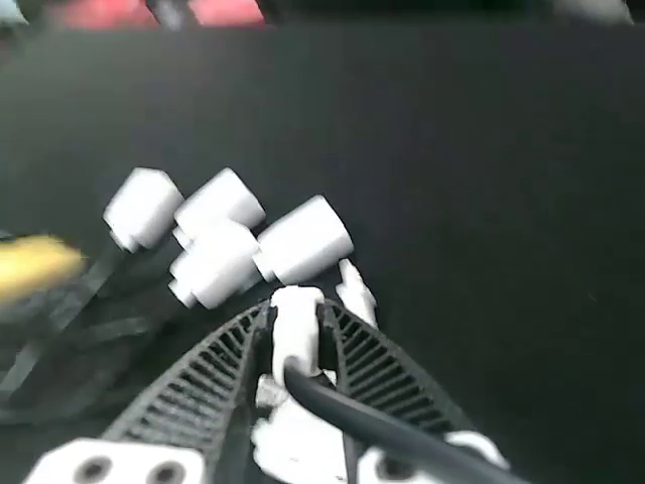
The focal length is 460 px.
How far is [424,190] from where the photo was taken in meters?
0.281

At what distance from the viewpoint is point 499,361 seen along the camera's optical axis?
0.215 meters

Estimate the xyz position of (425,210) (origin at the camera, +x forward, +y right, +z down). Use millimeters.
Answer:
(272, 65, -15)

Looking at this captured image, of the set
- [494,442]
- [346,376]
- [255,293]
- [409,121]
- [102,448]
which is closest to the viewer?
[102,448]

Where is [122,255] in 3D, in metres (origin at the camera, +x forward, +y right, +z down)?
(0.316, -0.134, 0.014)

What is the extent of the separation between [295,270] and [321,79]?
18.0 cm

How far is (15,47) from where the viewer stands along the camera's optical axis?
0.561 m

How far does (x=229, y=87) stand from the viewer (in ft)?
1.298

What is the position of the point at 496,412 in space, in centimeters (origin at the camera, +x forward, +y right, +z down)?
(20.3, 7.9, 7.9)

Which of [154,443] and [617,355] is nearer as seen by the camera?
[154,443]

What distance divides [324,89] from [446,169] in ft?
0.425

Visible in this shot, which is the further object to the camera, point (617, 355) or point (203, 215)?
point (203, 215)

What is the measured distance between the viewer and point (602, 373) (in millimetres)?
202

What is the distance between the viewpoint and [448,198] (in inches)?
10.75

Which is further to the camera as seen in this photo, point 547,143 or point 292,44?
point 292,44

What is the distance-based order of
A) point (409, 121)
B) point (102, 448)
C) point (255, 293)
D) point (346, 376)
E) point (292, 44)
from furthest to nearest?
point (292, 44) > point (409, 121) > point (255, 293) > point (346, 376) > point (102, 448)

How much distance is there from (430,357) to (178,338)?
14.2cm

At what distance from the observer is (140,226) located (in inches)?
12.42

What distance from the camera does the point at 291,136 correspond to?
1.113 ft

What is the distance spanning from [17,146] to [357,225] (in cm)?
35.3

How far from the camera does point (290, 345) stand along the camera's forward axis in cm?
11.6

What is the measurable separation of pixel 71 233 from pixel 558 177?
333 millimetres

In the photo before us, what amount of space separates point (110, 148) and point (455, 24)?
30.0 centimetres
